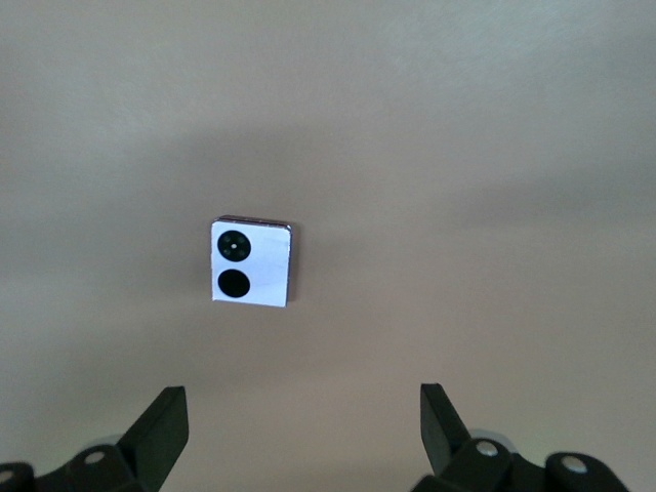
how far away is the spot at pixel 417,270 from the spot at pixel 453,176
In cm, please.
9.4 cm.
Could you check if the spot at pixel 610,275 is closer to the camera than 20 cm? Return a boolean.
False
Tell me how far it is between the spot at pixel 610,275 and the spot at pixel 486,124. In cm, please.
19.7 cm.
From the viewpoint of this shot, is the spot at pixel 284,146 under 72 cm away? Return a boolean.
True
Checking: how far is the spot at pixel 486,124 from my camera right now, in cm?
33.1 cm.
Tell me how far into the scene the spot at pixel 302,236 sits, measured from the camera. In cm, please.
37.3 cm.
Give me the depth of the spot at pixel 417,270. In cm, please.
38.4 cm.
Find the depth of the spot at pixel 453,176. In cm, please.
34.9 cm.
